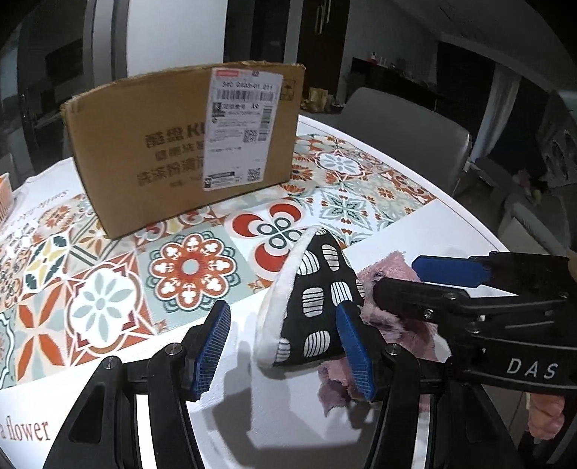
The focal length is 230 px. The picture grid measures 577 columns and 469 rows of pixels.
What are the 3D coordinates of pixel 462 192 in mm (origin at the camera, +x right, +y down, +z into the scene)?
(1935, -500, 1992)

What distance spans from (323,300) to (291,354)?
0.034m

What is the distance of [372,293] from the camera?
0.126m

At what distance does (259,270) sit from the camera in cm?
18.5

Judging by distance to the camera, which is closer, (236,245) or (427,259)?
(427,259)

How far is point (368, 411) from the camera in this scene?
10.8 centimetres

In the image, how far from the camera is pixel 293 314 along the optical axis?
10.9 centimetres

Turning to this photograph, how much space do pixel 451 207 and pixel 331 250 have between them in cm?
30.7

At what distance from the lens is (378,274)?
0.451ft

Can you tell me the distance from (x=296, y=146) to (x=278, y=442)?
0.412 metres

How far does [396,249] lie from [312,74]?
2.685 m

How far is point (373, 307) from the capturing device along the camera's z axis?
118 millimetres

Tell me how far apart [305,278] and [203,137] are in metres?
0.156

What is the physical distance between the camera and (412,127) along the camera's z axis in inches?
16.79

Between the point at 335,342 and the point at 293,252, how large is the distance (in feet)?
0.185

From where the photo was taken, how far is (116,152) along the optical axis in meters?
0.142

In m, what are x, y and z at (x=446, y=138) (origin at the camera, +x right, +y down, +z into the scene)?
(0.332, -0.207, 0.370)

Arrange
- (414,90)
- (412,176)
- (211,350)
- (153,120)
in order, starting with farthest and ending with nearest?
(414,90) > (412,176) > (153,120) > (211,350)

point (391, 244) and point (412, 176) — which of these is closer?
point (391, 244)

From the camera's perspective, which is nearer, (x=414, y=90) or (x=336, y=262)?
(x=336, y=262)

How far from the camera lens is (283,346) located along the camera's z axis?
0.105m

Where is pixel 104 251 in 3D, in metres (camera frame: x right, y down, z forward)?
(-0.185, 0.015, 0.176)

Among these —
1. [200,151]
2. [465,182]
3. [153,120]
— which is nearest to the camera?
[153,120]
